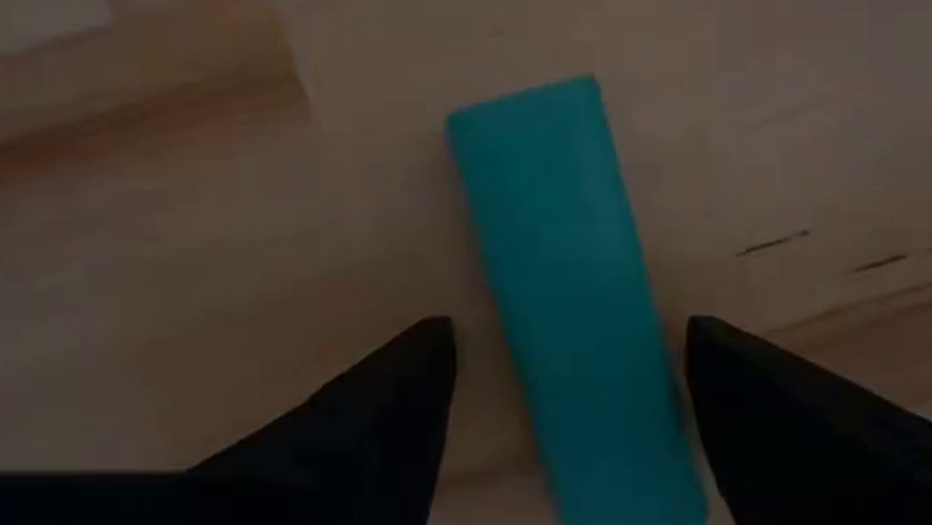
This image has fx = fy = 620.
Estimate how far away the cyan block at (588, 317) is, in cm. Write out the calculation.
Actual size ≈ 2.3 cm
Opposite edges: (507, 340), (652, 301)
Size in pixels = √((652 − 507)² + (340 − 301)²) = 150 px
Depth = focal length × actual size ÷ size in pixels = 620 × 2.3 ÷ 150 = 9.5 cm
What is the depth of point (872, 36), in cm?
10.5
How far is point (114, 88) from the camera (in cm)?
9.5
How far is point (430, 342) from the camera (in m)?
0.092
